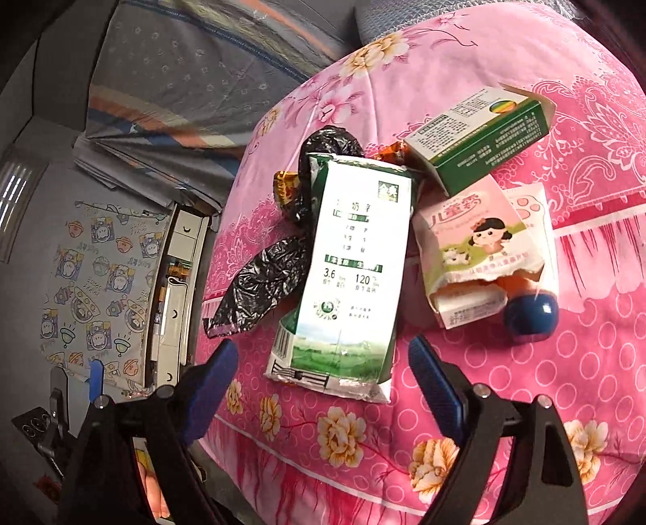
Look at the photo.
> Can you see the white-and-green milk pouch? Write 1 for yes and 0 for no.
1
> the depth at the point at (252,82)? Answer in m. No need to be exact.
Approximately 1.01 m.
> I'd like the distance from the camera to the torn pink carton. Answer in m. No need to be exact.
0.10 m.
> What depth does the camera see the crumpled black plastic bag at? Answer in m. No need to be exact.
Its depth is about 0.18 m.
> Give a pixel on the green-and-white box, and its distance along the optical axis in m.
(480,133), 0.11 m
